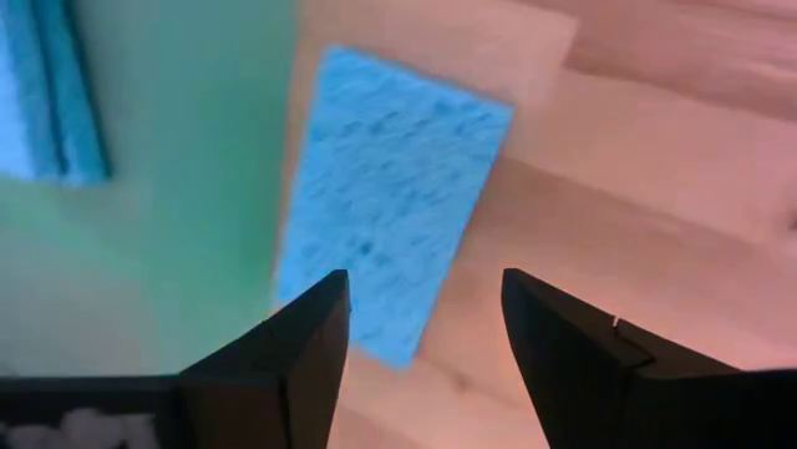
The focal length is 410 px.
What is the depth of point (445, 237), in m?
0.146
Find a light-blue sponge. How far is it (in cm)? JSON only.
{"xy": [407, 135], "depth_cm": 13.9}
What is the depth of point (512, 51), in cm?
12.2
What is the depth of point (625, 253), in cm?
12.6
